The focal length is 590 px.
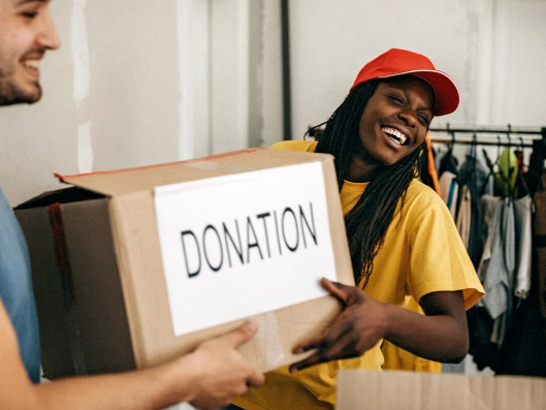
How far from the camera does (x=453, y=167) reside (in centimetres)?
245

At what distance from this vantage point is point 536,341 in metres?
2.25

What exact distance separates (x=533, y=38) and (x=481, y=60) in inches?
10.8

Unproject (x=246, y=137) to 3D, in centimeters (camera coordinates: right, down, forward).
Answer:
(-14, -34, 301)

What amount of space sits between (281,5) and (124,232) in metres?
2.59

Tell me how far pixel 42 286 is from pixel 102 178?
244 mm

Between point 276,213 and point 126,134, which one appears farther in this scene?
point 126,134

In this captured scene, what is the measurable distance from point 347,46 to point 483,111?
29.4 inches

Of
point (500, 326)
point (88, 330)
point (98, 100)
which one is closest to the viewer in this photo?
point (88, 330)

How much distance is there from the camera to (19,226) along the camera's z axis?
2.81 feet

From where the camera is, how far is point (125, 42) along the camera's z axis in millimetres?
1542

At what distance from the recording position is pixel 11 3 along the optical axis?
0.75 meters

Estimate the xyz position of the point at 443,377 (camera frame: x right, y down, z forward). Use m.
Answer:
(0.22, 0.22, 0.76)

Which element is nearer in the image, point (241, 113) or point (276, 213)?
point (276, 213)

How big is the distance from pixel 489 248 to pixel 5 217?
6.14ft

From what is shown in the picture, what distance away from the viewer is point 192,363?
0.80 meters

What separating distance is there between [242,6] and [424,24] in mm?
889

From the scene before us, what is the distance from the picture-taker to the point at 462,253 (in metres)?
1.17

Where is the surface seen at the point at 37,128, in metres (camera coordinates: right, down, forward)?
(-0.52, -0.17, 1.29)

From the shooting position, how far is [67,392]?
0.69m

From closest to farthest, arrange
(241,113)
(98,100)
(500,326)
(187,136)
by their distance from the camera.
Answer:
(98,100)
(187,136)
(500,326)
(241,113)

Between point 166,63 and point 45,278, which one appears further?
point 166,63

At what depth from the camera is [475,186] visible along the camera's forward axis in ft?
7.91
